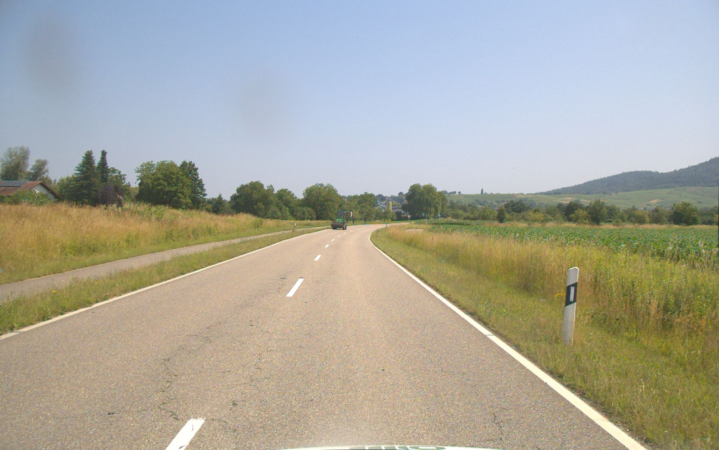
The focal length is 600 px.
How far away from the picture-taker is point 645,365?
252 inches

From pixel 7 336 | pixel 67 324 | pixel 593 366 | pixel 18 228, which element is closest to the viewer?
pixel 593 366

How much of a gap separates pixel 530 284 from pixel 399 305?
4106 millimetres

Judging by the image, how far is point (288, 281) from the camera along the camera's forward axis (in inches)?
602

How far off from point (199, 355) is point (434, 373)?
2.66 meters

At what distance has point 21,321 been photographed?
27.4 feet

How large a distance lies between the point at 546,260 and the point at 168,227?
92.4 ft

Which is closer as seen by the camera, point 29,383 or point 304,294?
point 29,383

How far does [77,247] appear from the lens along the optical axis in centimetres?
2353

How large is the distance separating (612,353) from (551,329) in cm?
151

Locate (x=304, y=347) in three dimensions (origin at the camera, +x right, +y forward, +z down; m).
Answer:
(-0.74, 7.38, 1.47)

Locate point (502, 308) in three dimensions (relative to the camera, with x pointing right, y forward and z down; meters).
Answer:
(2.28, 10.07, 1.39)

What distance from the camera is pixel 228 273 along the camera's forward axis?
17.4 metres

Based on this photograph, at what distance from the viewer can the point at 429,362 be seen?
668 cm

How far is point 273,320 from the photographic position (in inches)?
368

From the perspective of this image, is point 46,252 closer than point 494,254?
No

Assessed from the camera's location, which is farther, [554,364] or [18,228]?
[18,228]

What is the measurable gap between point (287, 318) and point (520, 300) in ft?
15.6

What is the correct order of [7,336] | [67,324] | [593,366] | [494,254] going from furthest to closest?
[494,254], [67,324], [7,336], [593,366]

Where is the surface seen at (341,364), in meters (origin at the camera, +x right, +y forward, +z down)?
(-0.26, 6.63, 1.49)

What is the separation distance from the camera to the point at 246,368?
20.6 feet

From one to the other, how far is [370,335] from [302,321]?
4.94ft

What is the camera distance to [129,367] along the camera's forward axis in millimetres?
6165
